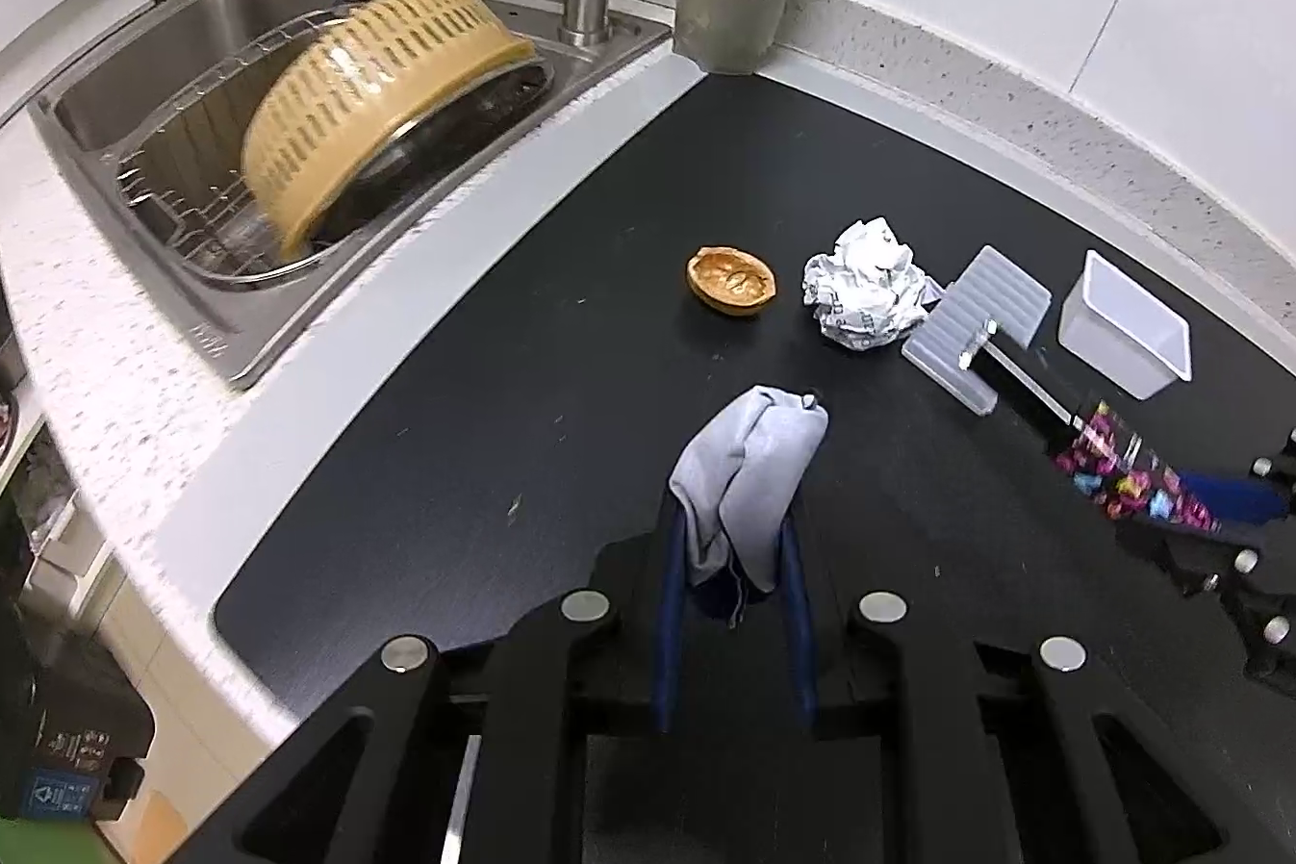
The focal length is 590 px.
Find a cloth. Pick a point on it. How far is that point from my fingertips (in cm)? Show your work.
Where the fingertips would meet: at (723, 504), depth ≈ 13.1 cm
Cloth: at (739, 471), depth ≈ 10.8 cm
Ahead = object depth - fingertip depth = 10.8 - 13.1 = -2.3 cm
Right of the fingertips ≈ 0.3 cm
Down from the fingertips ≈ -1.2 cm
Straight-line distance = √(ahead² + right² + down²) = √((-2.3)² + 0.3² + (-1.2)²) = 2.6 cm
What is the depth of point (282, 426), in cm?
18.2
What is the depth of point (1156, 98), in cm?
34.3
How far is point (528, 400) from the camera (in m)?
0.212
